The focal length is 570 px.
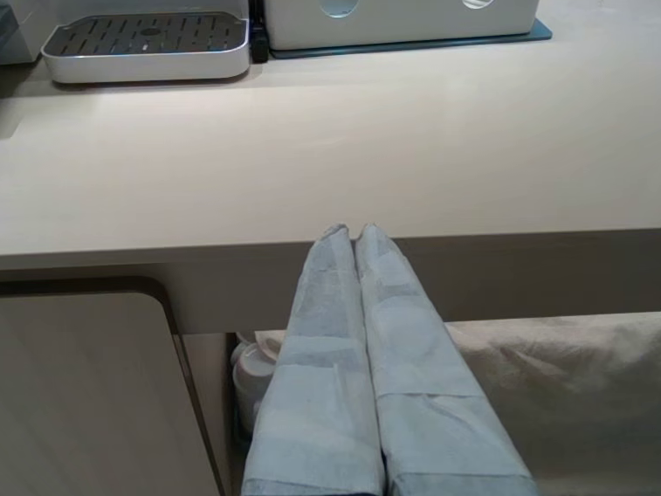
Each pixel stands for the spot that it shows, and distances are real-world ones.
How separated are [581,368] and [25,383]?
2.047ft

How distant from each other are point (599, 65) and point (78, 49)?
1.624 feet

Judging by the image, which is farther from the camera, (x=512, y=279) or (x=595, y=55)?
(x=595, y=55)

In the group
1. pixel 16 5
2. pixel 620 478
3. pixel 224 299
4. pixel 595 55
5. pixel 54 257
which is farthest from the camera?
pixel 620 478

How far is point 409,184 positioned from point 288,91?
16.9cm

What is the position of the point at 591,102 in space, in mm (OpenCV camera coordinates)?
(230, -128, 517)

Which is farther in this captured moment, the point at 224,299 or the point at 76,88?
the point at 76,88

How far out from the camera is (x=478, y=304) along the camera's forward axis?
436 millimetres

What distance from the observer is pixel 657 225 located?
1.307ft

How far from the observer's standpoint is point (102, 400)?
477mm

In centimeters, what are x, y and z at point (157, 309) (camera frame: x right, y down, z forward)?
(-12.4, 4.4, 40.0)

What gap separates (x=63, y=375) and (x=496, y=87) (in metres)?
0.454

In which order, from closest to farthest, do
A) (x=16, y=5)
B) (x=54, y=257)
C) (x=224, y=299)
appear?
(x=54, y=257) → (x=224, y=299) → (x=16, y=5)

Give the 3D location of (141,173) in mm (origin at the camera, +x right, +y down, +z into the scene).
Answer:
(-145, -57, 431)

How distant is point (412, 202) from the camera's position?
41.0cm

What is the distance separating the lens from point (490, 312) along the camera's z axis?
44.4cm

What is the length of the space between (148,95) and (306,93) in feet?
0.472

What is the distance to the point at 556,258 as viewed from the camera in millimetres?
406

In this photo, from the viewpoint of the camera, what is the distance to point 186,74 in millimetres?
523

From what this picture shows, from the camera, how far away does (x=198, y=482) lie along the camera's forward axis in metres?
0.605

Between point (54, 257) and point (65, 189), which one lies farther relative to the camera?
point (65, 189)

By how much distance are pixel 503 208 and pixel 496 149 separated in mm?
75

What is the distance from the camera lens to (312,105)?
50.7cm
